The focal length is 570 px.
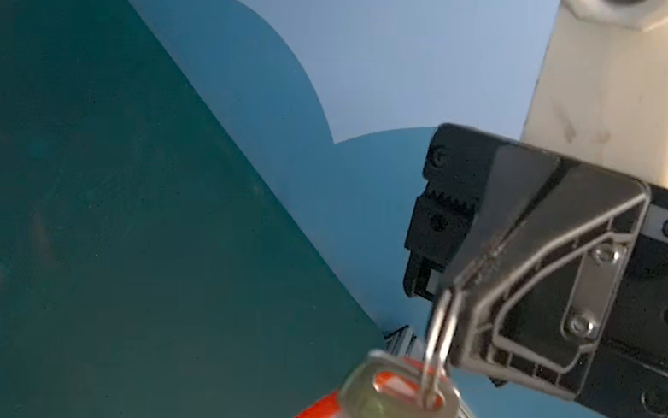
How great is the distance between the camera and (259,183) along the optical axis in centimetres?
69.3

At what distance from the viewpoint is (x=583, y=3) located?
161mm

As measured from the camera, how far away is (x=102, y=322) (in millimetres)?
452

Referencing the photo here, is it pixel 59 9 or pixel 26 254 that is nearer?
pixel 26 254

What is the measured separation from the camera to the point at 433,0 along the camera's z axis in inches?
24.18

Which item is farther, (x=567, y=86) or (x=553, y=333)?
(x=567, y=86)

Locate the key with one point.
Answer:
(392,414)

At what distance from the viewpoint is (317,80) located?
2.260 feet

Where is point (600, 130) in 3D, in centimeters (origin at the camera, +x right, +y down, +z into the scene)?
(8.3, -2.2, 17.6)

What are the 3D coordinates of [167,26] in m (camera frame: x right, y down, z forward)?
(-0.194, -0.198, 0.683)

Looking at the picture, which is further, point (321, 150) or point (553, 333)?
point (321, 150)

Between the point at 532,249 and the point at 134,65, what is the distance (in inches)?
22.47

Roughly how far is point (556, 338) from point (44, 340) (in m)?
0.38

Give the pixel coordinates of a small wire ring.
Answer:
(444, 341)

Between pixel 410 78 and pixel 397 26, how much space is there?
0.183ft

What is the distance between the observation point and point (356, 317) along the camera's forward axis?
0.71 meters

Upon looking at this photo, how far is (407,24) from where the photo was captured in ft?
2.07

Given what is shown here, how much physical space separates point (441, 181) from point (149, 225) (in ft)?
1.28

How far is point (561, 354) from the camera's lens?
0.490 ft
